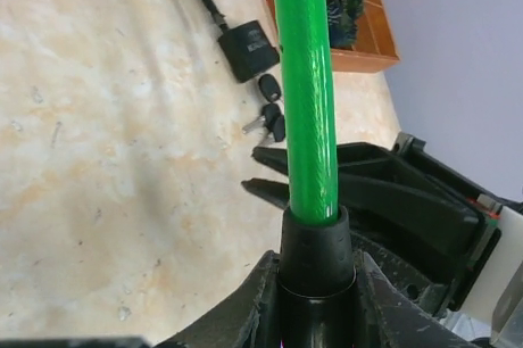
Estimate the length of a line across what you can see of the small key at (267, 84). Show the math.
Actual size ≈ 2.8 cm
Endpoints: (263, 75), (275, 100)
Apparent size = √((275 - 263)² + (100 - 75)²) = 28 px
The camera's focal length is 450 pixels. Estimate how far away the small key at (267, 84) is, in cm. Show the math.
Distance = focal length · actual size / apparent size = 450 · 2.8 / 28 = 45.0 cm
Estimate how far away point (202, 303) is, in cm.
34.0
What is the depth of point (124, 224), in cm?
29.9
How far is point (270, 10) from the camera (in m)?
0.512
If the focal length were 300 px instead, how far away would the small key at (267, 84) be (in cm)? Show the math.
Distance = focal length · actual size / apparent size = 300 · 2.8 / 28 = 30.0 cm
